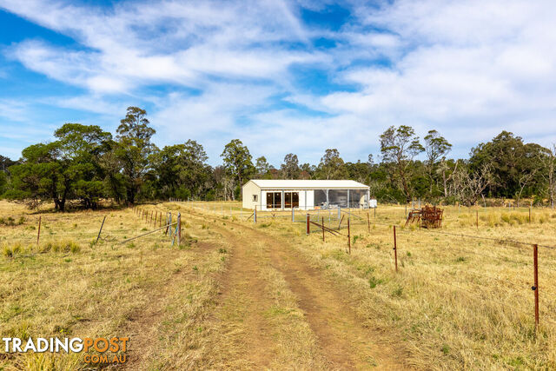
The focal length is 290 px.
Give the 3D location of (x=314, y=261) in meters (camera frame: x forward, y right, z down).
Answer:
(11.66, 1.47, 3.12)

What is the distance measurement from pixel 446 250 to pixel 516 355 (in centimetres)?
957

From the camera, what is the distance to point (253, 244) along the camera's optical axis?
15.8 meters

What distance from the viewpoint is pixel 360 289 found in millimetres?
8141

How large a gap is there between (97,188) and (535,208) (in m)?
54.3

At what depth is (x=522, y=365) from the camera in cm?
430

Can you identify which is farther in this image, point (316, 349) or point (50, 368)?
point (316, 349)

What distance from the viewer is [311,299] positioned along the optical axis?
25.4 ft

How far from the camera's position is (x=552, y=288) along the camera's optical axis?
7715 millimetres

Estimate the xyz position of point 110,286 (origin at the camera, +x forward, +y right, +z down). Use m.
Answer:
(8.08, -4.73, 2.85)

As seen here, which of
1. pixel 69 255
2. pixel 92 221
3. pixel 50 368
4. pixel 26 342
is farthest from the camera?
pixel 92 221

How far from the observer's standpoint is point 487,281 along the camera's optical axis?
28.1 feet

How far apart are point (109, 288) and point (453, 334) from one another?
8.29 metres

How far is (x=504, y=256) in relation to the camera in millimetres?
11578

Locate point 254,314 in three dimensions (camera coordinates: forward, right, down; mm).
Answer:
(6734, -543, 3031)

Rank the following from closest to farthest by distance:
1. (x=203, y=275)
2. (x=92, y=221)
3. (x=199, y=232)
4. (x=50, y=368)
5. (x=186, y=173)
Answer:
(x=50, y=368) → (x=203, y=275) → (x=199, y=232) → (x=92, y=221) → (x=186, y=173)

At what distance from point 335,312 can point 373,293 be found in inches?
56.0

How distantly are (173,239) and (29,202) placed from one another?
33828mm

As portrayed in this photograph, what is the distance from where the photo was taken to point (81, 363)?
4.30 meters

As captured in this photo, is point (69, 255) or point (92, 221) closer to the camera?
point (69, 255)

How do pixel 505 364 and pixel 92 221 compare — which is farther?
pixel 92 221

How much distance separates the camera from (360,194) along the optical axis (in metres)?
43.0

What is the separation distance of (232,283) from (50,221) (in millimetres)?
27006
